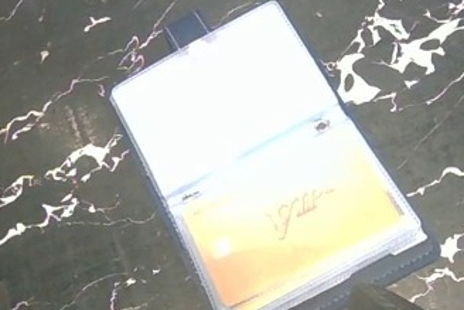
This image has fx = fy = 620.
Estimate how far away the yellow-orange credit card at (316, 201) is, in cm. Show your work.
True size ≈ 8.9 cm
Edges: (203, 262), (378, 169)
Apparent size = √((378 - 203)² + (262 - 169)²) = 198 px
Distance from the camera = focal length · true size / apparent size = 620 · 8.9 / 198 = 27.9 cm
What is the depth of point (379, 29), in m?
0.307
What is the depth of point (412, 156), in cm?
28.4
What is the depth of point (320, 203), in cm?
27.5
